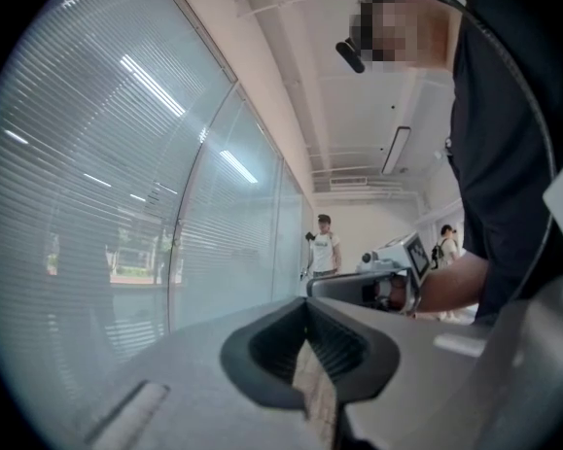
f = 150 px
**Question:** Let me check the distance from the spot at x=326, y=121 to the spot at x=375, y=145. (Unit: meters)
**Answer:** Approximately 1.392 meters.

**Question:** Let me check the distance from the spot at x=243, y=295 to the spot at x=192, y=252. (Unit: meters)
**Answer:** Approximately 0.565 meters.

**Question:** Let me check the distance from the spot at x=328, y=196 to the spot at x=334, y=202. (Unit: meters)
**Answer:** Approximately 0.319 meters.

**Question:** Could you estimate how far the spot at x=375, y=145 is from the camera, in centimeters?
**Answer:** Approximately 288.1 centimeters.

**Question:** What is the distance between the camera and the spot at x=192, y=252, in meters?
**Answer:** Approximately 0.724 meters.

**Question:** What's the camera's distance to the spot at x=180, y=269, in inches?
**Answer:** Approximately 25.5 inches.

